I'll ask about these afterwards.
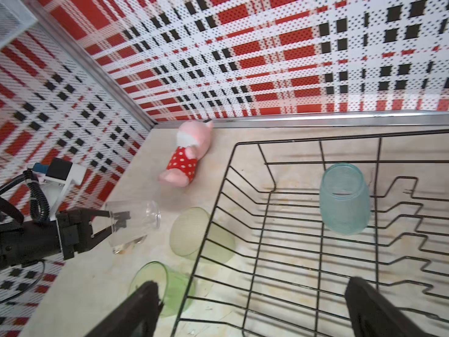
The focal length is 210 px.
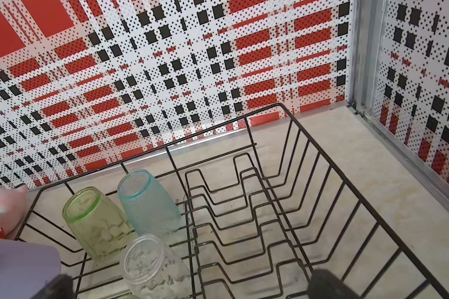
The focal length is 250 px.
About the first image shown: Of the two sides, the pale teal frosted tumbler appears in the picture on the right.
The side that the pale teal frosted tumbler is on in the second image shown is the left.
